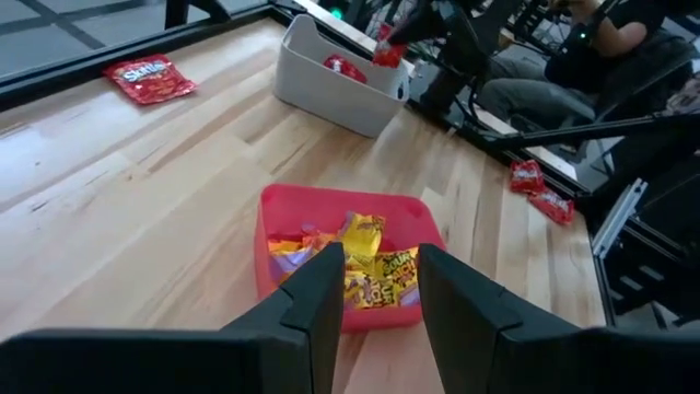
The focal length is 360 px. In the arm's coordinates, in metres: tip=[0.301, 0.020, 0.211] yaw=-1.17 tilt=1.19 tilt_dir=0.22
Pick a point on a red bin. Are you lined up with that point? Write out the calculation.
Red bin: at (275, 213)
Where the gripper would land, going straight down: below the picture
Error right in the picture ≈ -0.016 m
Error up in the picture ≈ 0.173 m
Picture right, in the arm's axes = (cos(yaw), sin(yaw)) = (cos(-1.17), sin(-1.17)) = (0.390, -0.921)
Picture up, in the arm's axes = (-sin(yaw), cos(yaw)) = (0.921, 0.390)
Move = error right × picture right + error up × picture up = -0.016 × (0.390, -0.921) + 0.173 × (0.921, 0.390) = (0.153, 0.082) m
New position = tip + move = (0.301, 0.020) + (0.153, 0.082) = (0.454, 0.102) m
Distance to move = √(0.153² + 0.082²) = 0.174 m
Lined up (within 0.02 m)? 0.174 ≥ 0.02, so no
